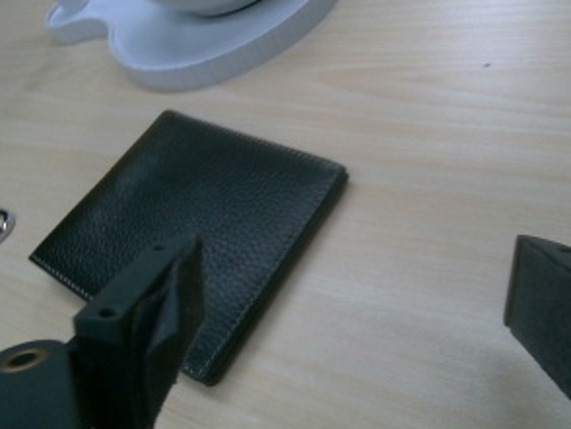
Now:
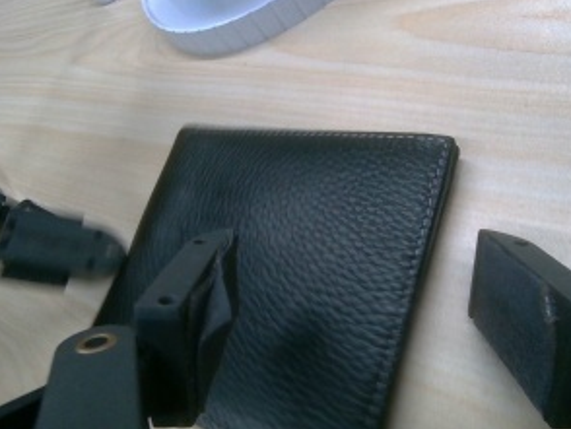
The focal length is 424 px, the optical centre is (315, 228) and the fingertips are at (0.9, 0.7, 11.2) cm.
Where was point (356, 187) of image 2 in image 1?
[271, 184]
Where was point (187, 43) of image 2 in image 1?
[149, 79]
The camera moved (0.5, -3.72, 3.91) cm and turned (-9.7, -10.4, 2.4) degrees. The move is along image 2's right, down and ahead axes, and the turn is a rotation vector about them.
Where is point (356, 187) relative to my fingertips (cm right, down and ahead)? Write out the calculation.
Match in image 1: (271, 184)
Lens distortion: small
With the camera's turn undone = (271, 184) rotated by (9.7, 10.4, -2.4) degrees = (345, 110)
Disparity in y = 110 - 187 = -77 px
Pixels from centre = 110 - 228 = -118 px
Depth = (focal length · move down - pixels from centre · move ahead) / disparity = (424 · (-3.72) - (-118) · 3.91) / (-77) = (-1577.28 - (-461.38)) / (-77) = -1115.9 / (-77) = 14.5 cm
Right of the camera = (x - centre x) · depth / focal length = (356 - 315) · 14.5 / 424 = 1.4 cm
Down from the camera = (y - centre y) · depth / focal length = (187 - 228) · 14.5 / 424 = -1.4 cm
From the fingertips = (right, down, depth) - fingertips = (1.4, -1.4, 14.5) - (0.9, 0.7, 11.2) = (0.5, -2.1, 3.3) cm
Between the fingers? no
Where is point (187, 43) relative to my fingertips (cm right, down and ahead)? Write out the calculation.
Match in image 1: (149, 79)
Lens distortion: small
With the camera's turn undone = (149, 79) rotated by (9.7, 10.4, -2.4) degrees = (216, 9)
Disparity in y = 9 - 43 = -34 px
Pixels from centre = 9 - 228 = -219 px
Depth = (focal length · move down - pixels from centre · move ahead) / disparity = (424 · (-3.72) - (-219) · 3.91) / (-34) = (-1577.28 - (-856.29)) / (-34) = -720.99 / (-34) = 21.2 cm
Right of the camera = (x - centre x) · depth / focal length = (187 - 315) · 21.2 / 424 = -6.4 cm
Down from the camera = (y - centre y) · depth / focal length = (43 - 228) · 21.2 / 424 = -9.2 cm
From the fingertips = (right, down, depth) - fingertips = (-6.4, -9.2, 21.2) - (0.9, 0.7, 11.2) = (-7.3, -9.9, 10.0) cm
Between the fingers? no
